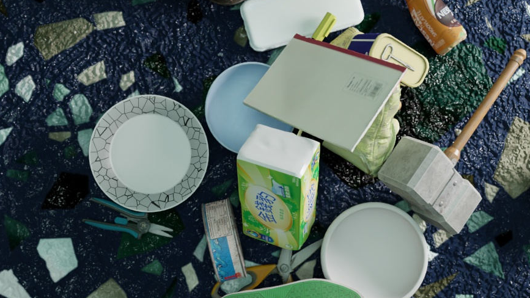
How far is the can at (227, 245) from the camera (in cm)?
88.9
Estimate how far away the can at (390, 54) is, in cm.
92.1
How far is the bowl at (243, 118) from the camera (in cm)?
92.9
